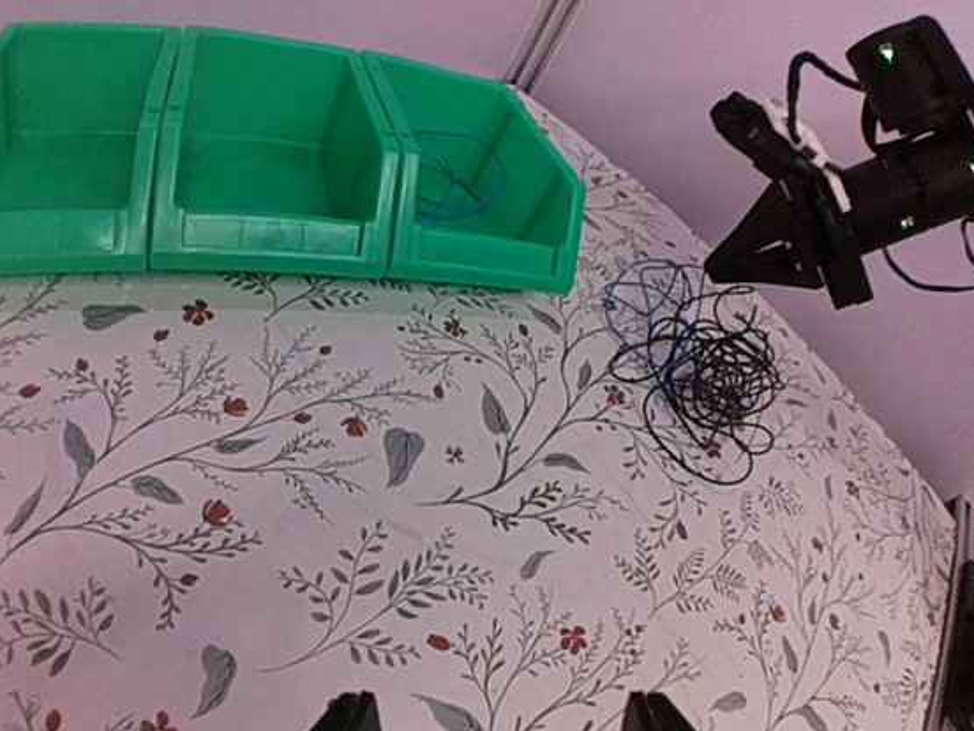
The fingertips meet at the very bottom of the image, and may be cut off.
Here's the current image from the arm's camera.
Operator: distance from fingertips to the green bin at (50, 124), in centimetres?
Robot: 43 centimetres
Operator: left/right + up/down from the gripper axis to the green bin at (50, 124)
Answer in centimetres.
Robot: left by 30 centimetres, up by 14 centimetres
